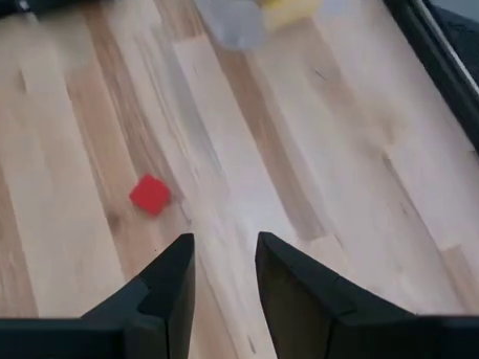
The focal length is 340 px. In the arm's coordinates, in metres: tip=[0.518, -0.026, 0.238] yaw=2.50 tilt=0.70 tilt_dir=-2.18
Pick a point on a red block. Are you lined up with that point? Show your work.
Red block: at (151, 194)
Going straight down, the gripper lands at: (212, 289)
Offset right in the image ≈ -0.059 m
Offset up in the image ≈ 0.089 m
Image right, in the arm's axes = (cos(yaw), sin(yaw)) = (cos(2.50), sin(2.50)) = (-0.801, 0.598)
Image up, in the arm's axes = (-sin(yaw), cos(yaw)) = (-0.598, -0.801)
Move = offset right × image right + offset up × image up = -0.059 × (-0.801, 0.598) + 0.089 × (-0.598, -0.801) = (-0.006, -0.107) m
Goal = tip + move = (0.518, -0.026) + (-0.006, -0.107) = (0.512, -0.133) m
Distance to move = √((-0.006)² + (-0.107)²) = 0.107 m
Lined up (within 0.02 m)? 0.107 ≥ 0.02, so no
